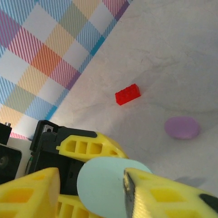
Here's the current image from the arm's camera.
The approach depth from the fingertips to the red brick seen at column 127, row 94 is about 36.4 cm.
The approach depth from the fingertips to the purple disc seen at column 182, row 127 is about 21.9 cm.
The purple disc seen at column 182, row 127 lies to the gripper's right.
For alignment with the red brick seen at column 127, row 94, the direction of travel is right.
